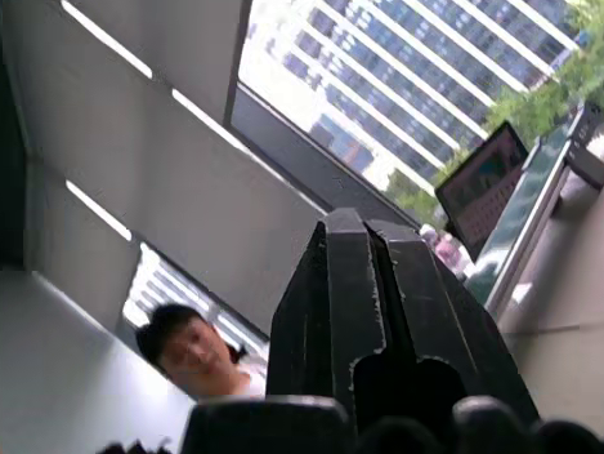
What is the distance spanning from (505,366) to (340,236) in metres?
0.029

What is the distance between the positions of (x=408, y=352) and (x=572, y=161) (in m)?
0.598

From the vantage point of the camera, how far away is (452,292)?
7.0 centimetres

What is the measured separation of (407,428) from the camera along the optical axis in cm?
5.7

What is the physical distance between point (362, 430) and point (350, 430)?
1.1 cm

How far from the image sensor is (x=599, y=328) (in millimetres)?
395

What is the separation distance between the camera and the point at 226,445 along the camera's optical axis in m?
0.050

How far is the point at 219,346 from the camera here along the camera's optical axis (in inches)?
46.16

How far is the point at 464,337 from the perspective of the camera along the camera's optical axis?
0.065m

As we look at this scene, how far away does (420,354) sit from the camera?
0.200ft

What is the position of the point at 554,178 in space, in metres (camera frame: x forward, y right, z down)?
(0.561, 0.287, -0.055)

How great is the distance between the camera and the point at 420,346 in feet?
0.203

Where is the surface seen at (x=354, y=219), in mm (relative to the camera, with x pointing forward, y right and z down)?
(84, 9, -1)

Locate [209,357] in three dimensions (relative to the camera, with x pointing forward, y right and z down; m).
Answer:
(1.134, -0.198, 0.283)

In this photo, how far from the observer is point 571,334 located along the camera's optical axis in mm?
425
